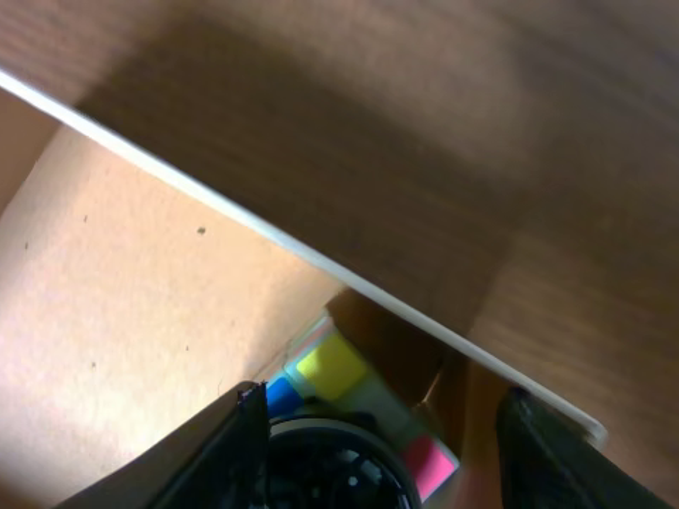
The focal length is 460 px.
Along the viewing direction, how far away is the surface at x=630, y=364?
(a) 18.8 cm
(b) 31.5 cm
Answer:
a
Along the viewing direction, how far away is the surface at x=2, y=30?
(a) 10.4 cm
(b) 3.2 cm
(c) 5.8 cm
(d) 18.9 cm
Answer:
d
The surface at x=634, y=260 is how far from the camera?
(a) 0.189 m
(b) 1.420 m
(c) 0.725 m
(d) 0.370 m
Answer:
a
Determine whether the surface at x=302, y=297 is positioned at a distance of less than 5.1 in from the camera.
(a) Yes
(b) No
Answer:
b
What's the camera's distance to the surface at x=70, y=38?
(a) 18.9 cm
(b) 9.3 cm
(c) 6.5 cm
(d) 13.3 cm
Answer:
a
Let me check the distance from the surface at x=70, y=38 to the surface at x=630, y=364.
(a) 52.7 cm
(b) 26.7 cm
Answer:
b
